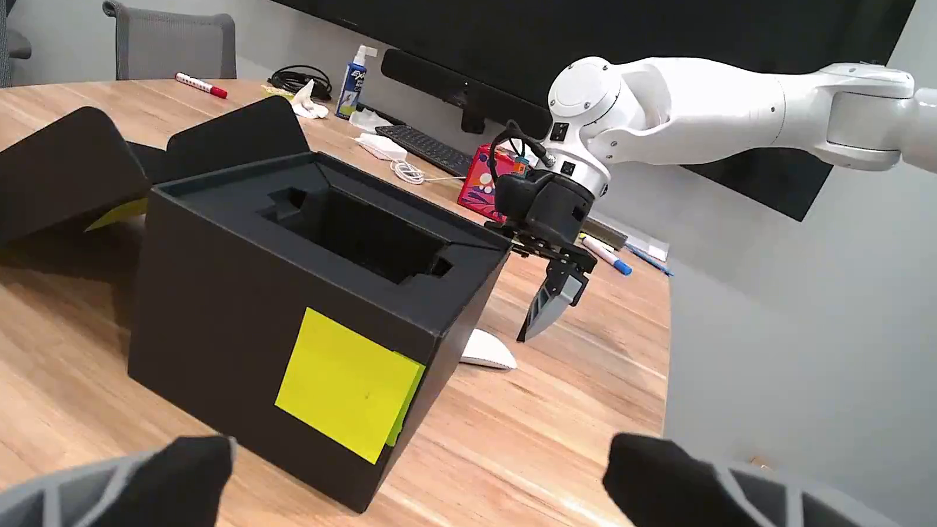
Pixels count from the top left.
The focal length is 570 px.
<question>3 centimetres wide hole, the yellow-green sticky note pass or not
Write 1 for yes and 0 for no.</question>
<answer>0</answer>
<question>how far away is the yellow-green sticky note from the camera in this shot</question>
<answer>34.8 centimetres.</answer>
